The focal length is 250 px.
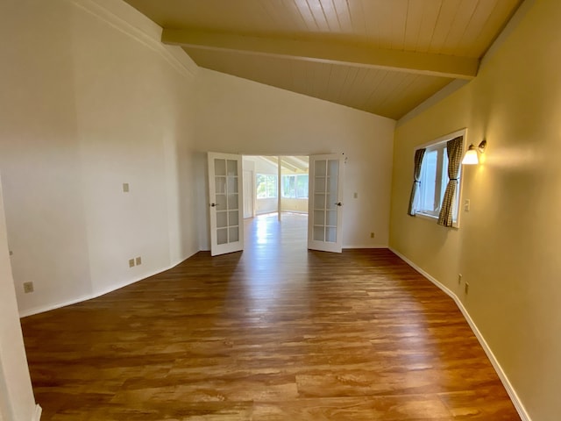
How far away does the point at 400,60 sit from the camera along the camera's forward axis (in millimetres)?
2715

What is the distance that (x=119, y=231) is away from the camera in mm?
3293

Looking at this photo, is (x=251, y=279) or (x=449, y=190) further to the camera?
(x=251, y=279)

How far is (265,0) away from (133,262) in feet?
11.4

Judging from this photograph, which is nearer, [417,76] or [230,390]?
[230,390]

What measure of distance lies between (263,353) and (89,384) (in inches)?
47.8

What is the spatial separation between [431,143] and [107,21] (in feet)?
14.5

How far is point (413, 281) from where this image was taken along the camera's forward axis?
357cm

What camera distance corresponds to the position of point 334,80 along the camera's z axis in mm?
3918

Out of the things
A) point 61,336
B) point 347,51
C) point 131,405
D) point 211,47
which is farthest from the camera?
point 211,47

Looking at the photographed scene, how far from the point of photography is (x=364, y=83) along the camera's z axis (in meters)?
3.76

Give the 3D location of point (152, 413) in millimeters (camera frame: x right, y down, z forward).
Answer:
(-776, 1226, 1530)

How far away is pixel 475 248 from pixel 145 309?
3.47m

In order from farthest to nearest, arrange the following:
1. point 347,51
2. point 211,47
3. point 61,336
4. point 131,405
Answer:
point 211,47 → point 347,51 → point 61,336 → point 131,405

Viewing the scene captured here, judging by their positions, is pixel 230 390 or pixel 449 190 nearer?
pixel 230 390

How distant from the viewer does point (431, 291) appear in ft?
10.6

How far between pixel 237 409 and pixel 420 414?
1.11 metres

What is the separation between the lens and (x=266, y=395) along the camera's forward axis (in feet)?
5.48

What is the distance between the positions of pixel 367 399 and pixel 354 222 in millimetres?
3904

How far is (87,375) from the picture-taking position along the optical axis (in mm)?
1821

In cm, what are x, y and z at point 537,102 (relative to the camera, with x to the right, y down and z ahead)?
(167, -70, 165)

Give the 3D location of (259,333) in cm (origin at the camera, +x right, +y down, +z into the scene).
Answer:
(-20, 113, 233)

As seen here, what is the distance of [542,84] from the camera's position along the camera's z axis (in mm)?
1613
